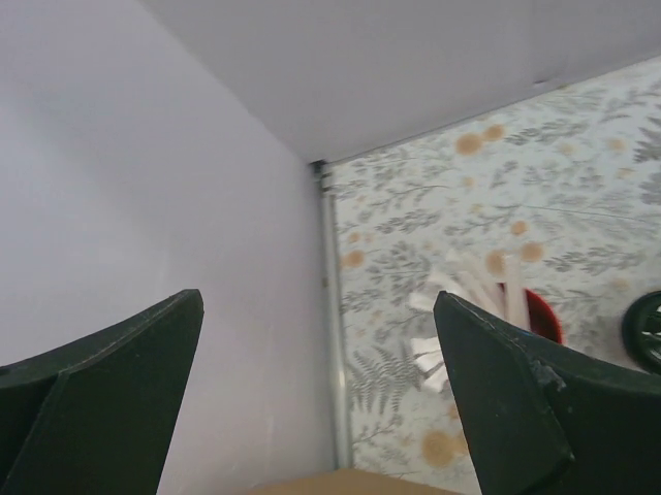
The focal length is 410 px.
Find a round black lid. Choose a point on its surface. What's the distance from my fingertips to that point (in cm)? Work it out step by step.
Where the fingertips would meet: at (318, 300), depth ≈ 14.9 cm
Round black lid: at (641, 324), depth ≈ 38.4 cm
Ahead = object depth - fingertip depth = 38.4 - 14.9 = 23.5 cm
Right of the fingertips ≈ 30.8 cm
Down from the fingertips ≈ 5.2 cm
Total distance = √(ahead² + right² + down²) = √(23.5² + 30.8² + 5.2²) = 39.1 cm
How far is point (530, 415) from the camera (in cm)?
8.3
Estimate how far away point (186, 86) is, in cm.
51.3
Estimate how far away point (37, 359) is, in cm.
8.3
